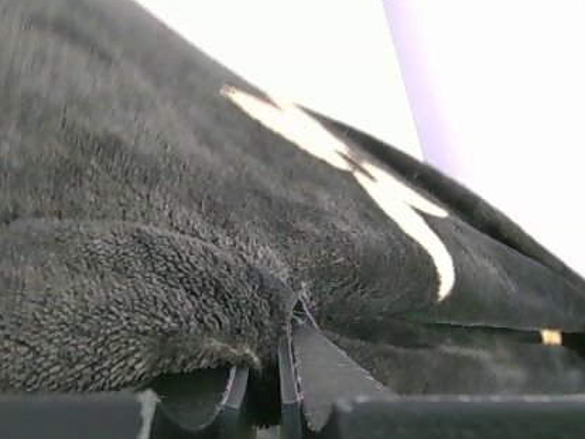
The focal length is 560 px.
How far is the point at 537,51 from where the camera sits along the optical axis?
841mm

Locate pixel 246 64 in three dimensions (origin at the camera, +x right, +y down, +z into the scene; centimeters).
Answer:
(-5.5, -18.5, 66.3)

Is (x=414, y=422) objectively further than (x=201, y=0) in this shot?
No

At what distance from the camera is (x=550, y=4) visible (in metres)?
0.82

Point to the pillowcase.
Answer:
(102, 206)

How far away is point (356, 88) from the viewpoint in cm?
81.6

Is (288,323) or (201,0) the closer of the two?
(288,323)

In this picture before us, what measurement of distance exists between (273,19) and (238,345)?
2.246ft

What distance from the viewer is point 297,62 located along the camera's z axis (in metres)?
0.73

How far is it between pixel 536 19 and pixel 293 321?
872 millimetres

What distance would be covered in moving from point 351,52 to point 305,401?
80.9 cm

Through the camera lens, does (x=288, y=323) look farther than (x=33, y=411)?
Yes

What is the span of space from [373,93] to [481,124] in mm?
196

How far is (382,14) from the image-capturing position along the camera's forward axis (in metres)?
0.92

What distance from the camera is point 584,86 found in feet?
2.64

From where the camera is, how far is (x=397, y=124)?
0.87m

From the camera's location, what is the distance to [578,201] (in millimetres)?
822

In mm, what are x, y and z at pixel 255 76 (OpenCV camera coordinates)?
(-46, -171, 669)
